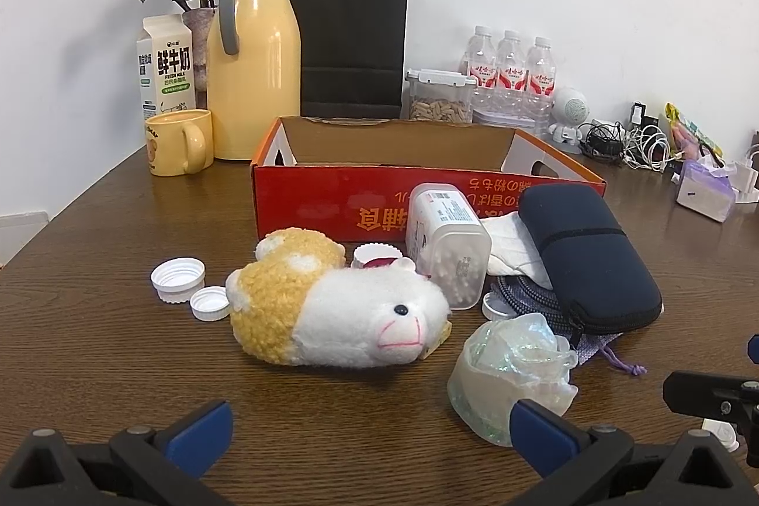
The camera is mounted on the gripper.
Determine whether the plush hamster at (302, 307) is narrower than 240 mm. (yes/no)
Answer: Yes.
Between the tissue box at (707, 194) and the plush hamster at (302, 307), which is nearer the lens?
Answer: The plush hamster is nearer the lens.
